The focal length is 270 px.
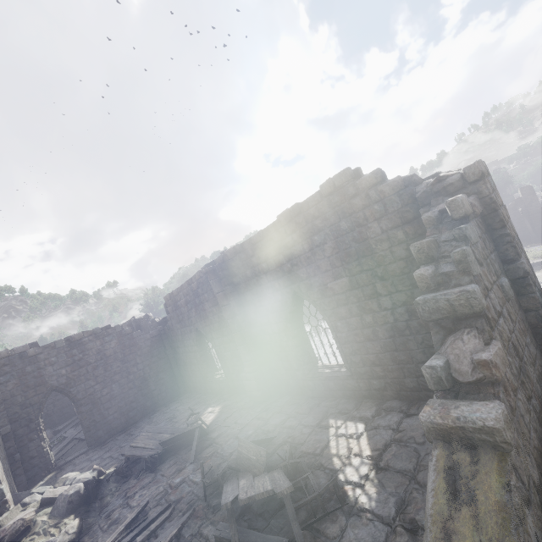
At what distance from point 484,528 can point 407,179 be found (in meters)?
6.59

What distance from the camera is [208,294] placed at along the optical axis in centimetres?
1428

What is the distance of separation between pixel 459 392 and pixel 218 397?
14533 mm

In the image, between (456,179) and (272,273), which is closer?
(456,179)

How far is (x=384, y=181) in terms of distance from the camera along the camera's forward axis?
7125 millimetres

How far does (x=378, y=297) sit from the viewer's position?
26.1 feet

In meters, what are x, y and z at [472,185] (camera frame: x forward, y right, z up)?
(5.72, 4.24, 1.81)

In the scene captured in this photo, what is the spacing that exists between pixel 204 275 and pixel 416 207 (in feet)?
33.7

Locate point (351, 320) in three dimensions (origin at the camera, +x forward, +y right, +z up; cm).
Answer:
(870, 260, -159)

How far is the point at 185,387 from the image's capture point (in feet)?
63.4

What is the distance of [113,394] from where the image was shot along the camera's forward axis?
670 inches

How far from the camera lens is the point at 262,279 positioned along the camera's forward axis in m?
11.2

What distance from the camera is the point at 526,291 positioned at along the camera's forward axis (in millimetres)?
5523

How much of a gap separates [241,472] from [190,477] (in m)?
2.11

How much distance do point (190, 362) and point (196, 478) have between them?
9.70 meters

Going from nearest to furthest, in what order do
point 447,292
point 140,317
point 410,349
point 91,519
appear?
point 447,292 → point 410,349 → point 91,519 → point 140,317

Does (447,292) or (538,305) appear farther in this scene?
(538,305)

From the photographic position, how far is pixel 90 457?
14.4 meters

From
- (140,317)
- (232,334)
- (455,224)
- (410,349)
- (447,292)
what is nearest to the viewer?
(447,292)

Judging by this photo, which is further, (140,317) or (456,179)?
(140,317)

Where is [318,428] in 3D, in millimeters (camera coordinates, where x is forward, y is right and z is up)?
(8531, 1506, -4945)

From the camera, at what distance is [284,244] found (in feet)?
32.4

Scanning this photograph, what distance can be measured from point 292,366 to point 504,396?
27.7 ft
